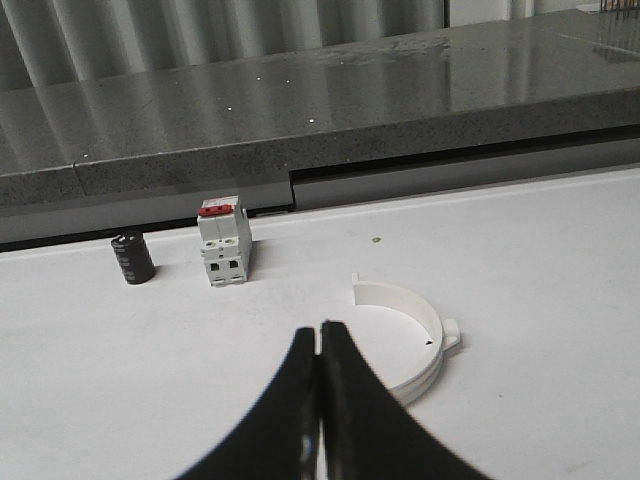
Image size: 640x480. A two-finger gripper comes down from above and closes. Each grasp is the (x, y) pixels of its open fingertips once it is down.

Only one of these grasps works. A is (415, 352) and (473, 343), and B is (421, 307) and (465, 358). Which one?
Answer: A

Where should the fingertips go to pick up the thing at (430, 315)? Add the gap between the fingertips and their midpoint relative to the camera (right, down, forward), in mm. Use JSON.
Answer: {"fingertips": [[415, 332], [464, 321]], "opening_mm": 40, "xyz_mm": [94, 76, 378]}

